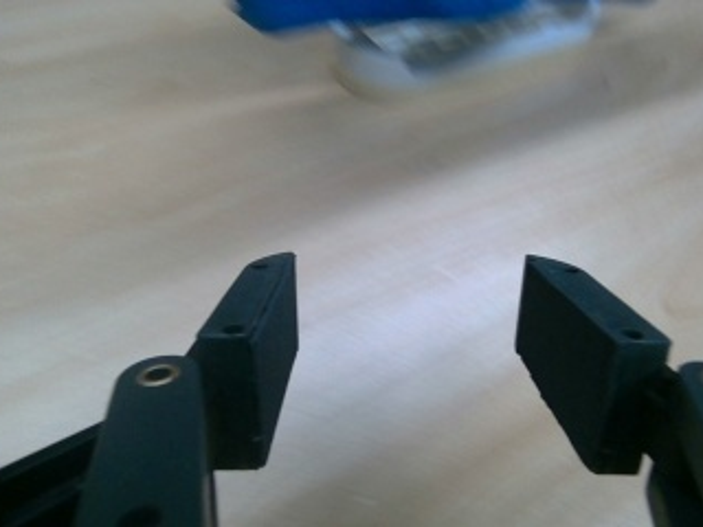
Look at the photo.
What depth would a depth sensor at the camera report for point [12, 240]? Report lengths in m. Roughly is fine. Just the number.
0.19
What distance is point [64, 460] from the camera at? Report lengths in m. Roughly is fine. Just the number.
0.06
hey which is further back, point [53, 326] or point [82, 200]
point [82, 200]
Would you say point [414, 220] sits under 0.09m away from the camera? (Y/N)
N.
